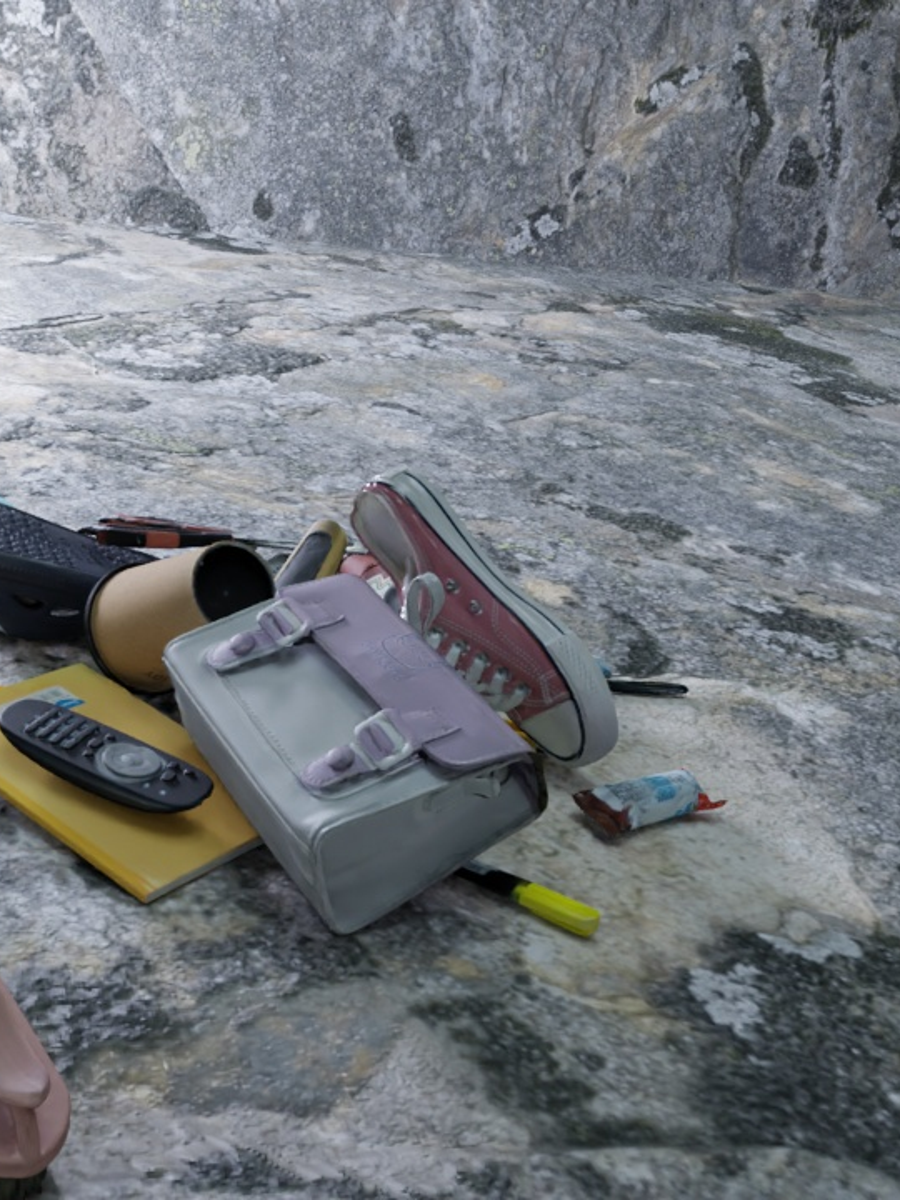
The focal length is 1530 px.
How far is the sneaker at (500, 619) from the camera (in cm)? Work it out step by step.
Edges: (357, 492), (610, 749)
True size across the view ~ 23.7 cm
Apparent size = sqrt((610 - 357)**2 + (749 - 492)**2) = 361 px
Distance from the camera = focal length * true size / apparent size = 1530 * 23.7 / 361 = 100.4 cm
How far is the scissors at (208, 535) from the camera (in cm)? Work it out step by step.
Edges: (78, 532), (346, 535)
True size across the view ~ 20.5 cm
Apparent size = sqrt((346 - 78)**2 + (535 - 532)**2) = 268 px
Distance from the camera = focal length * true size / apparent size = 1530 * 20.5 / 268 = 117.0 cm
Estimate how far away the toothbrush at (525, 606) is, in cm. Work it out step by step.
Edges: (367, 579), (617, 675)
True size across the view ~ 19.8 cm
Apparent size = sqrt((617 - 367)**2 + (675 - 579)**2) = 268 px
Distance from the camera = focal length * true size / apparent size = 1530 * 19.8 / 268 = 113.0 cm
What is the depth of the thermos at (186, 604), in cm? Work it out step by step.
Edges: (102, 672), (242, 544)
True size across the view ~ 12.3 cm
Apparent size = sqrt((242 - 102)**2 + (672 - 544)**2) = 190 px
Distance from the camera = focal length * true size / apparent size = 1530 * 12.3 / 190 = 99.0 cm
